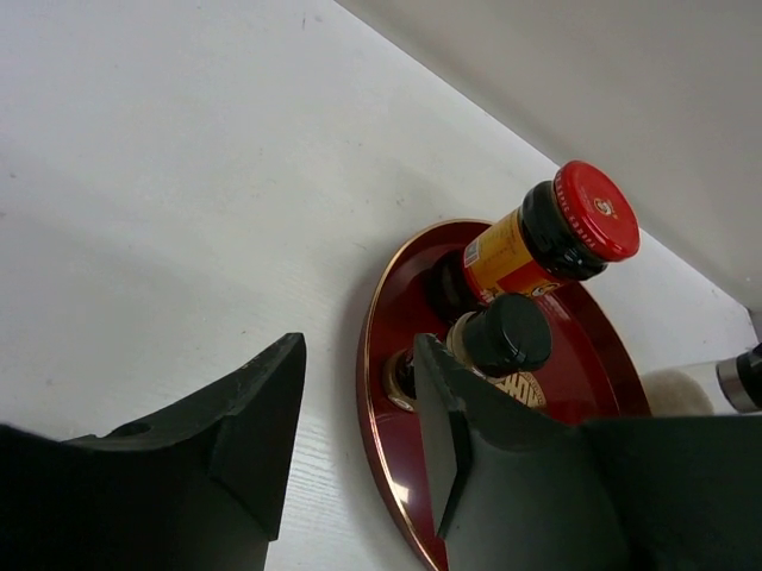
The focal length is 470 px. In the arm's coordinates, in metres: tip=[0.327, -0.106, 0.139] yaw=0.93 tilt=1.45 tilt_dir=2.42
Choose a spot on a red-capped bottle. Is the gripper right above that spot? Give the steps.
Red-capped bottle: pixel (561, 225)
Where the gripper would land: (228, 430)
Offset right in the image: about 0.127 m
Offset up in the image: about 0.101 m
Image right, in the arm's axes = (cos(yaw), sin(yaw)) = (cos(0.93), sin(0.93)) = (0.598, 0.802)
Image up, in the arm's axes = (-sin(yaw), cos(yaw)) = (-0.802, 0.598)
Move = offset right * image right + offset up * image up = 0.127 * (0.598, 0.802) + 0.101 * (-0.802, 0.598) = (-0.005, 0.162) m
New position = tip + move = (0.327, -0.106) + (-0.005, 0.162) = (0.322, 0.056) m
Distance to move = sqrt((-0.005)^2 + 0.162^2) = 0.162 m
Lined up (within 0.02 m)? 0.162 >= 0.02, so no
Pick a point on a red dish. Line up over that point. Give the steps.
Red dish: pixel (582, 357)
Where the gripper would land: (228, 430)
Offset right in the image: about 0.311 m
Offset up in the image: about 0.108 m
Image right, in the arm's axes = (cos(yaw), sin(yaw)) = (cos(0.93), sin(0.93)) = (0.598, 0.802)
Image up, in the arm's axes = (-sin(yaw), cos(yaw)) = (-0.802, 0.598)
Move = offset right * image right + offset up * image up = 0.311 * (0.598, 0.802) + 0.108 * (-0.802, 0.598) = (0.099, 0.314) m
New position = tip + move = (0.327, -0.106) + (0.099, 0.314) = (0.426, 0.208) m
Distance to move = sqrt(0.099^2 + 0.314^2) = 0.329 m
Lined up before moving (within 0.02 m)? 0.329 >= 0.02, so no
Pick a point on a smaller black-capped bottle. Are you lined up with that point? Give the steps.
Smaller black-capped bottle: pixel (506, 334)
Where the gripper would land: (228, 430)
Offset right in the image: about 0.091 m
Offset up in the image: about 0.033 m
Image right, in the arm's axes = (cos(yaw), sin(yaw)) = (cos(0.93), sin(0.93)) = (0.598, 0.802)
Image up, in the arm's axes = (-sin(yaw), cos(yaw)) = (-0.802, 0.598)
Move = offset right * image right + offset up * image up = 0.091 * (0.598, 0.802) + 0.033 * (-0.802, 0.598) = (0.028, 0.093) m
New position = tip + move = (0.327, -0.106) + (0.028, 0.093) = (0.355, -0.013) m
Distance to move = sqrt(0.028^2 + 0.093^2) = 0.097 m
Lined up (within 0.02 m)? 0.097 >= 0.02, so no
